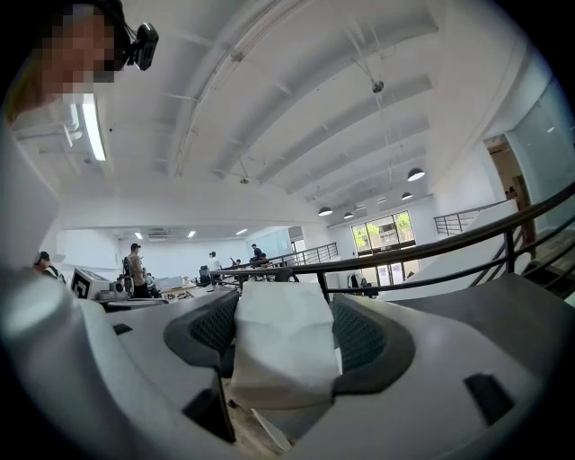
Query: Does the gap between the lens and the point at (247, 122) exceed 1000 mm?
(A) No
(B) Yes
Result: B
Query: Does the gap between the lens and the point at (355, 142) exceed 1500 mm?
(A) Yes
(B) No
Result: A
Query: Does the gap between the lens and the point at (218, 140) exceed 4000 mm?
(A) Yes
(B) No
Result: B
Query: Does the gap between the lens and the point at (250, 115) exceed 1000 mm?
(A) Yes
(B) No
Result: A
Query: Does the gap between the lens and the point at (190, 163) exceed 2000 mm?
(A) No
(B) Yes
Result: B
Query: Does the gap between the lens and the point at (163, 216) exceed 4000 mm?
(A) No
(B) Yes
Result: A
